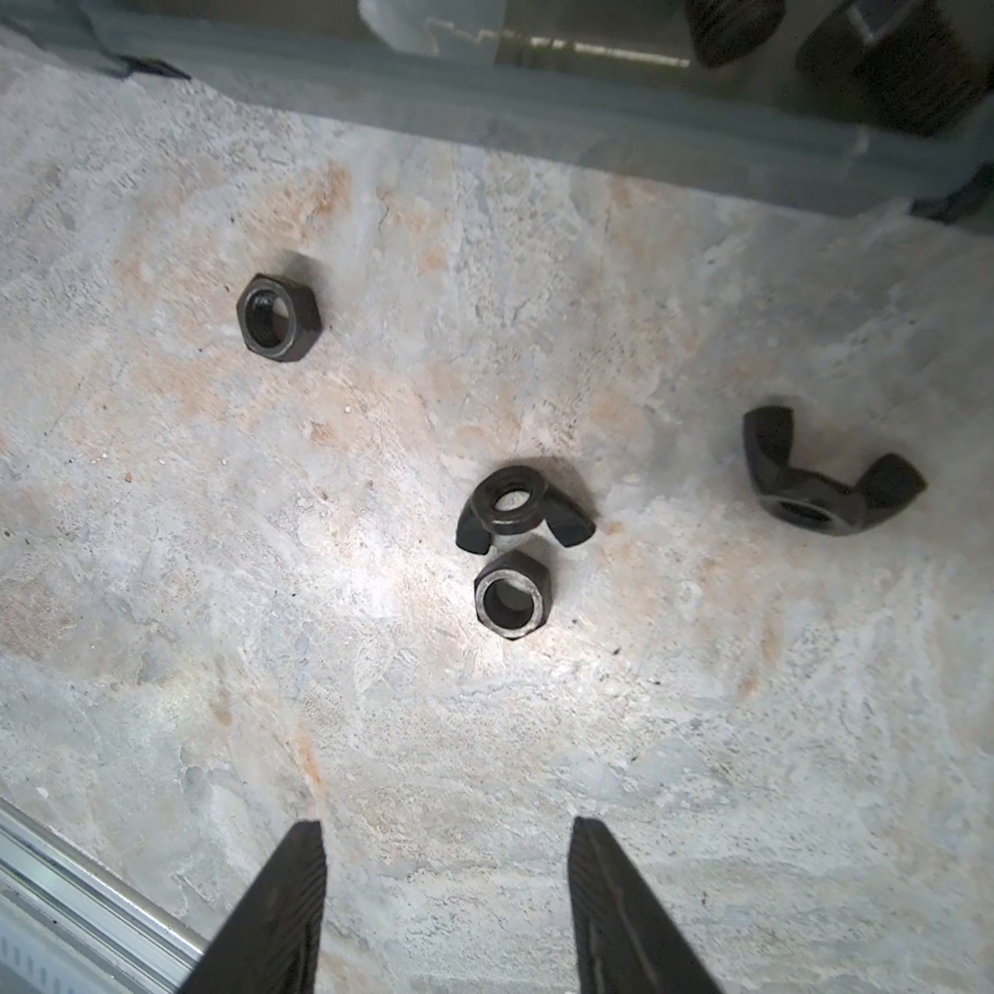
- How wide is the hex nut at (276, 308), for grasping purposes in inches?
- approximately 1.0 inches
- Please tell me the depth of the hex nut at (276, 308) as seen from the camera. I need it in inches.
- approximately 6.5 inches
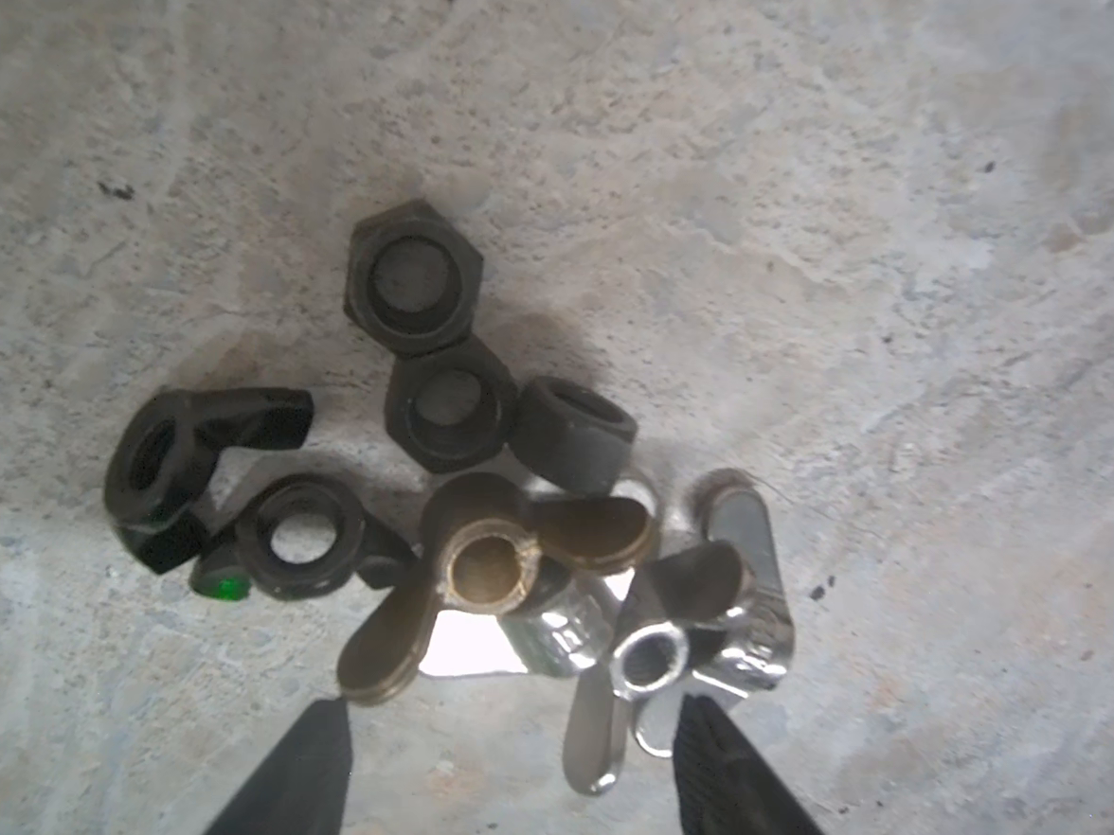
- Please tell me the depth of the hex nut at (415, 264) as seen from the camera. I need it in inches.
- approximately 4.3 inches
